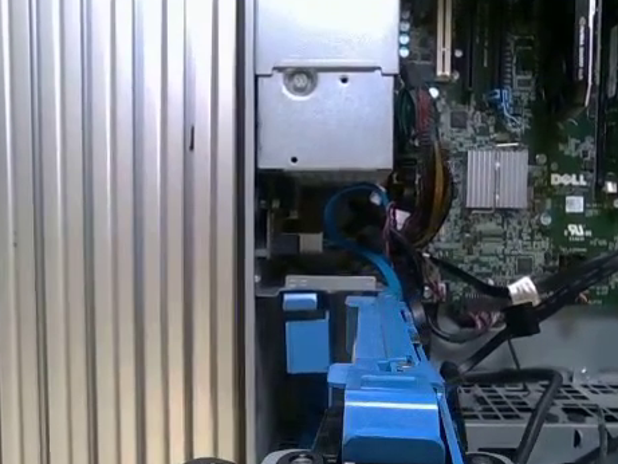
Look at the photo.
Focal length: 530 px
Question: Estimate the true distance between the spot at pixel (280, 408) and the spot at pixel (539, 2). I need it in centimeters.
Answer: 33.3 centimeters.

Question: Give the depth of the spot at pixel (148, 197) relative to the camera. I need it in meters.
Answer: 0.419 meters.

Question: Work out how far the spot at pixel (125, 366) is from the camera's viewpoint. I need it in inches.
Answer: 16.5 inches.

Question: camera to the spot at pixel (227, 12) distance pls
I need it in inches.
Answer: 16.4 inches.

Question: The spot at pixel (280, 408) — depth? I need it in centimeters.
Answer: 35.0 centimeters.

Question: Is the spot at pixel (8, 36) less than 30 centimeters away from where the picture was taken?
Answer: No.

